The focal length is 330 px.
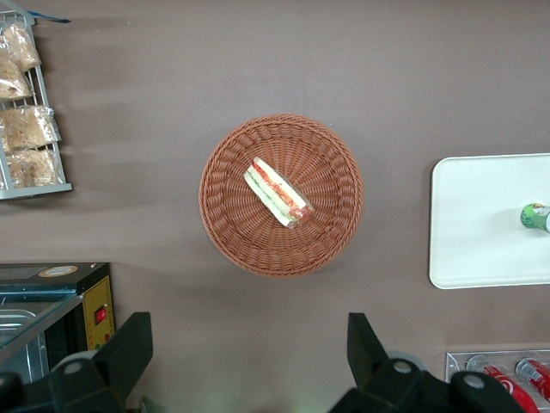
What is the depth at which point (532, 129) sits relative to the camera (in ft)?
2.006

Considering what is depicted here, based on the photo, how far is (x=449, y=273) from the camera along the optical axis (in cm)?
65.1

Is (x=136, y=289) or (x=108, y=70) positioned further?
(x=136, y=289)

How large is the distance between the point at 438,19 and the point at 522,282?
1.719 ft

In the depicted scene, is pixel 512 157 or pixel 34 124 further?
pixel 512 157

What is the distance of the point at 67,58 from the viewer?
22.63 inches

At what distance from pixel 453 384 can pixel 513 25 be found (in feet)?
2.355

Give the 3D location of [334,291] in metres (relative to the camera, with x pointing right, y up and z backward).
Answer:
(0.113, -0.158, -0.655)

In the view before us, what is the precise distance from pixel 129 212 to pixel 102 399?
0.594 m

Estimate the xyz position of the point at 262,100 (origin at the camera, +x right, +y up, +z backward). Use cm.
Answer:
(-2.7, 19.8, -59.7)

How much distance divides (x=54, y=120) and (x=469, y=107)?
74.2 cm

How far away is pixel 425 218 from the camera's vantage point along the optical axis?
25.06 inches

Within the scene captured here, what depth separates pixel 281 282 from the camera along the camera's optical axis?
2.132 ft

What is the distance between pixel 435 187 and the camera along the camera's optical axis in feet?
2.040

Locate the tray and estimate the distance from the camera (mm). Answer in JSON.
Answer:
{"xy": [481, 223], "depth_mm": 638}

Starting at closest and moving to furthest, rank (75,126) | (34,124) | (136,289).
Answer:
(34,124)
(75,126)
(136,289)

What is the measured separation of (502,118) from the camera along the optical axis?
23.91 inches

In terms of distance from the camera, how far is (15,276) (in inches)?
21.83
